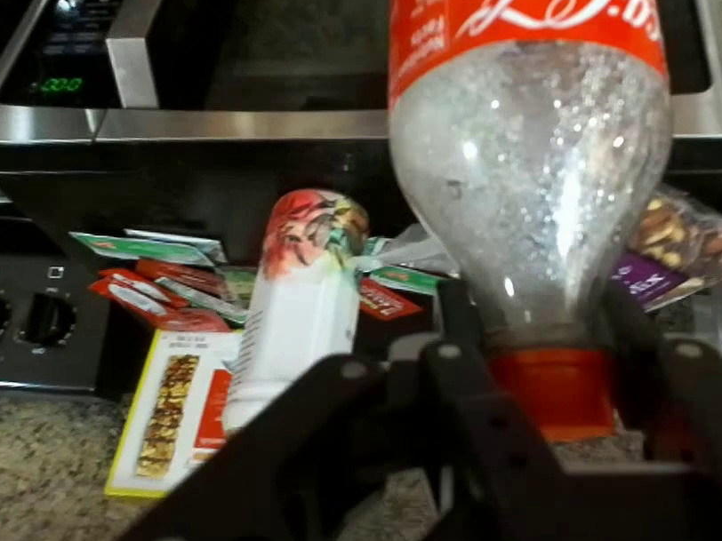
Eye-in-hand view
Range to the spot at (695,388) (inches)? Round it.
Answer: I'd say 4 in.
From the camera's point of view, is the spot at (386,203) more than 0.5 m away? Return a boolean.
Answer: false
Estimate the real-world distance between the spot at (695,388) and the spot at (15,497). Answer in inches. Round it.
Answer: 31 in
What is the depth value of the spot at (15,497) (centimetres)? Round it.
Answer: Roughly 72 cm from the viewpoint.
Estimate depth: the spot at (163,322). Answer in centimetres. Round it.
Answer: The camera is 63 cm from the spot at (163,322).
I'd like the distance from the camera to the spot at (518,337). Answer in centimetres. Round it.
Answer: It's 15 cm away.
